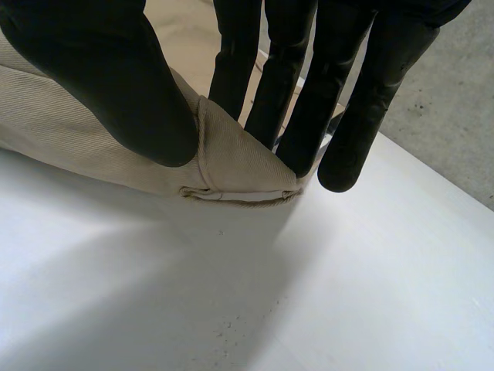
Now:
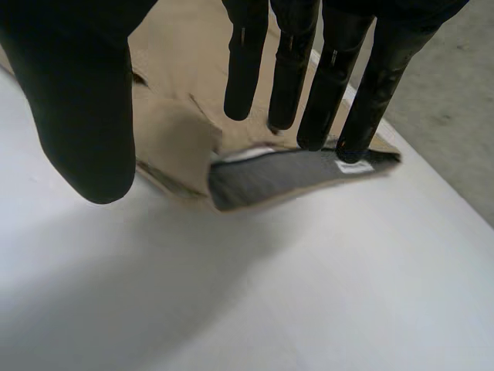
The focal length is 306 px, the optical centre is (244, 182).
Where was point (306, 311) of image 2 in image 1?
[318, 328]
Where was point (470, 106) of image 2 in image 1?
[442, 92]
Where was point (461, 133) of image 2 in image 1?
[439, 120]
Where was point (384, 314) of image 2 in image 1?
[404, 317]
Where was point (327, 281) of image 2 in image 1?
[335, 290]
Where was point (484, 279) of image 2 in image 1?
out of view
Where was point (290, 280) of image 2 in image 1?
[294, 296]
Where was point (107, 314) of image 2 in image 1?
out of view
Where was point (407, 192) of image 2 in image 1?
[400, 184]
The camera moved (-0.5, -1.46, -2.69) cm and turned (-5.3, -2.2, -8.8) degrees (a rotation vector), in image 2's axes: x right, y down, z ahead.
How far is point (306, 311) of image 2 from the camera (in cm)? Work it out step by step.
Same point in image 1: (318, 328)
Lens distortion: small
Corrected for the turn = (318, 328) rotated by (5.3, 2.2, 8.8) degrees = (307, 306)
Shift in y = 306 − 311 = -5 px, too small to triangulate
Depth by eye ≈ 26.4 cm
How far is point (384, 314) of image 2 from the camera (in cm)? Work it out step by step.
Same point in image 1: (404, 317)
Lens distortion: small
Corrected for the turn = (404, 317) rotated by (5.3, 2.2, 8.8) degrees = (392, 310)
Shift in x = 392 − 384 = 8 px, too small to triangulate
Depth by eye ≈ 30.2 cm
